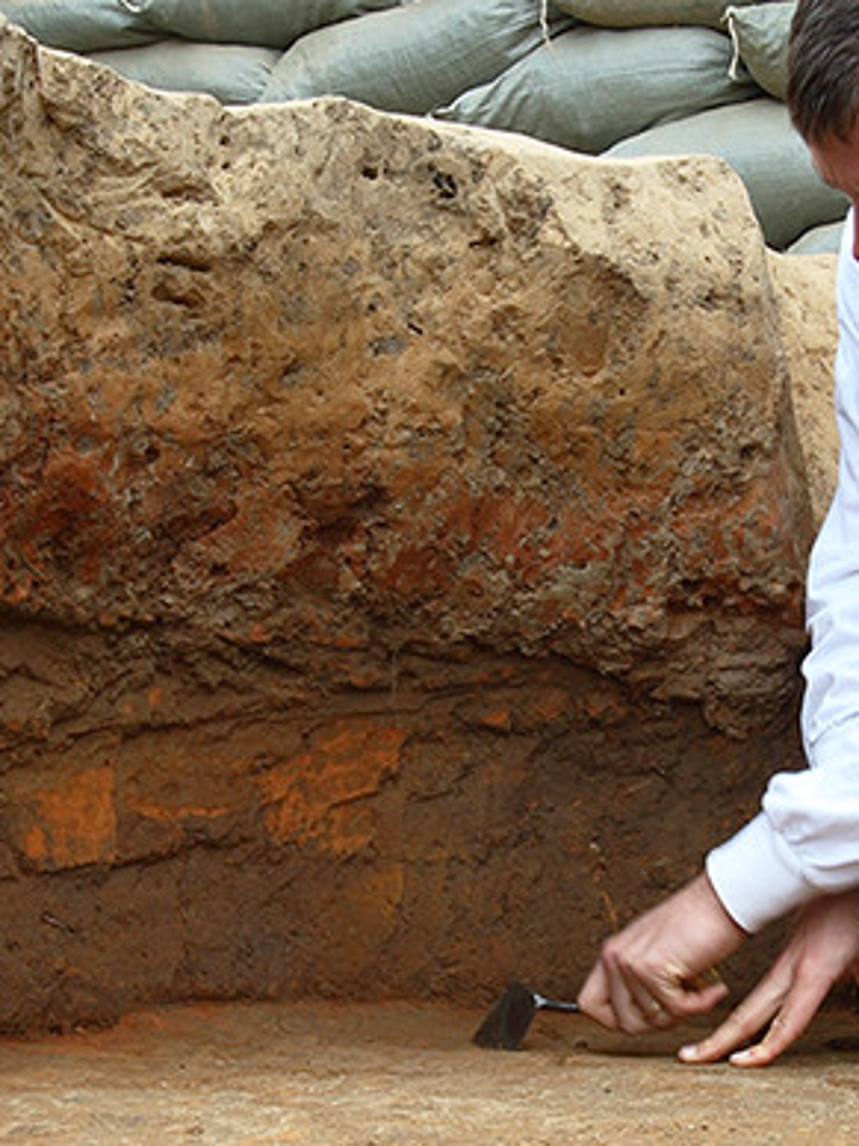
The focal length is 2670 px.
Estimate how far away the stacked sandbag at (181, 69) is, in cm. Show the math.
Edges: (84, 56), (271, 68)
Physical size ≈ 31.2 cm
Apparent size = √((271 - 84)² + (68 - 56)²) = 187 px
Depth = focal length · physical size / apparent size = 2670 · 31.2 / 187 = 445.5 cm
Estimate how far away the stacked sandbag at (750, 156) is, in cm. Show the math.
Edges: (603, 153), (846, 208)
Physical size ≈ 39.1 cm
Apparent size = √((846 - 603)² + (208 - 153)²) = 249 px
Depth = focal length · physical size / apparent size = 2670 · 39.1 / 249 = 419.3 cm
